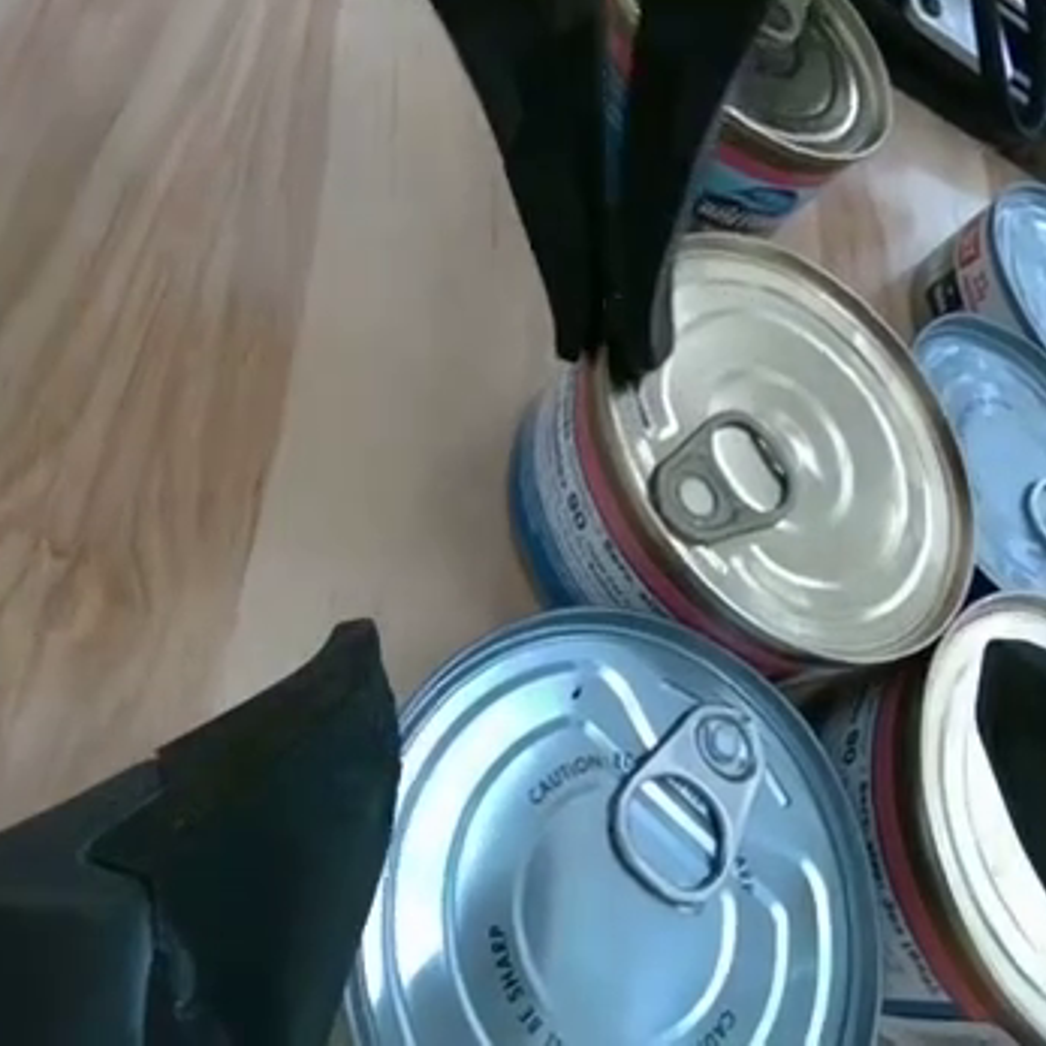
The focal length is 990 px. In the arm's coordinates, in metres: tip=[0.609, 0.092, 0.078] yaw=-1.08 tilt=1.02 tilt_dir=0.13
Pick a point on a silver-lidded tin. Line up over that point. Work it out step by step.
Silver-lidded tin: at (652, 821)
Spot straight below the gripper: (552, 773)
Error right in the picture ≈ 0.017 m
Error up in the picture ≈ -0.004 m
Picture right, in the arm's axes = (cos(yaw), sin(yaw)) = (cos(-1.08), sin(-1.08)) = (0.471, -0.882)
Picture up, in the arm's axes = (-sin(yaw), cos(yaw)) = (0.882, 0.471)
Move = error right · picture right + error up · picture up = 0.017 · (0.471, -0.882) + (-0.004) · (0.882, 0.471) = (0.004, -0.017) m
Target = tip + move = (0.609, 0.092) + (0.004, -0.017) = (0.613, 0.075) m
Length of the move = √(0.004² + (-0.017)²) = 0.017 m
Lined up before moving (within 0.02 m)? 0.017 < 0.02, so yes
